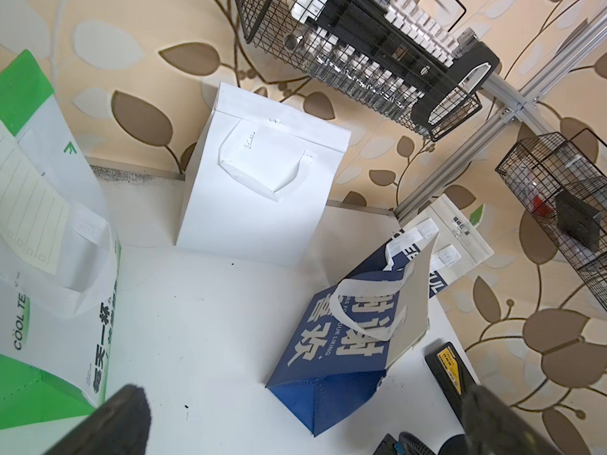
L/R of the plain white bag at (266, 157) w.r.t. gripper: left
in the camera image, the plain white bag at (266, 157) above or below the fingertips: above
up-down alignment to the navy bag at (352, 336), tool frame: 23.7 cm down
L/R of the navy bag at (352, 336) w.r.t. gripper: right
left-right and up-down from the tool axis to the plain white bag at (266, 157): 6.0 cm left, then 5.5 cm down
